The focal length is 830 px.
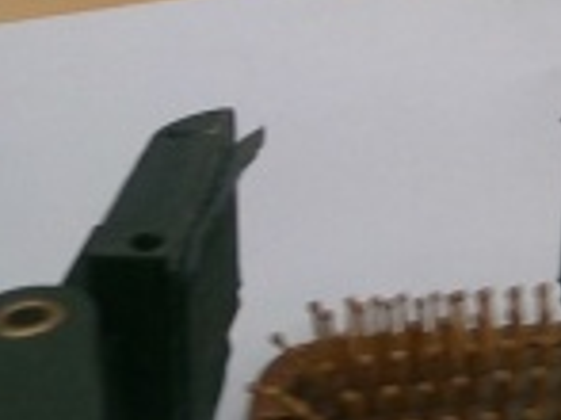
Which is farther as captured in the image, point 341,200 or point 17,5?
point 17,5

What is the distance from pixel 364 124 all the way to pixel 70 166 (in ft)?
0.379

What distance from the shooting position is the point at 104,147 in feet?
1.072

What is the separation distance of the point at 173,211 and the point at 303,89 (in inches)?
10.98

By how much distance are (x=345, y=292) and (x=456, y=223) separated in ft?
0.165

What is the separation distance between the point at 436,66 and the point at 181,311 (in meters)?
0.309

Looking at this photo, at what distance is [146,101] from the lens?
0.351 m

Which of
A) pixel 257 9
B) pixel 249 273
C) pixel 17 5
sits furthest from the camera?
pixel 17 5

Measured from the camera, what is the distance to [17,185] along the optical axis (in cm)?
31.1

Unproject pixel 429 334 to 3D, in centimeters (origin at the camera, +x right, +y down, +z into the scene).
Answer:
(3.9, 3.2, 21.8)

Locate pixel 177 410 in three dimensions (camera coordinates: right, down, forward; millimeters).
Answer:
(-9, 18, 79)

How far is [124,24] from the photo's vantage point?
0.404 meters

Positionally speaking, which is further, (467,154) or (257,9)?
(257,9)

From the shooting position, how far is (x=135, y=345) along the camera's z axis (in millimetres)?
76

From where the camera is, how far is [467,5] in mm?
409

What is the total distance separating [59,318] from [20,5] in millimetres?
444

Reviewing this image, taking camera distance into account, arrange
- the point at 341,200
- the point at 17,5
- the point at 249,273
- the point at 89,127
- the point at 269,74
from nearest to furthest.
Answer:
the point at 249,273 → the point at 341,200 → the point at 89,127 → the point at 269,74 → the point at 17,5

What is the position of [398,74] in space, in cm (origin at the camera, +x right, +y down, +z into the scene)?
(5.2, -6.0, 36.0)

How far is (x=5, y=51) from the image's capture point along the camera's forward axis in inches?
15.31

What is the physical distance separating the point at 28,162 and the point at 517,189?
0.603 feet

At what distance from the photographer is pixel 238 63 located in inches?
14.67

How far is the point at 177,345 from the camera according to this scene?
0.249 ft

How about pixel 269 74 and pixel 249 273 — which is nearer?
pixel 249 273
